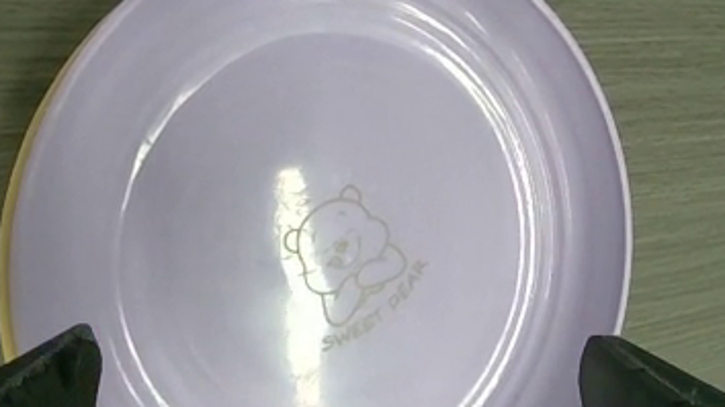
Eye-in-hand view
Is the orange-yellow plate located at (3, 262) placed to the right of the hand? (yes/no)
No

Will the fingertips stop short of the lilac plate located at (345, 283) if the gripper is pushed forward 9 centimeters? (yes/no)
No

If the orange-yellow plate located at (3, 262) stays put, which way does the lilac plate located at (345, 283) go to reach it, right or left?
left

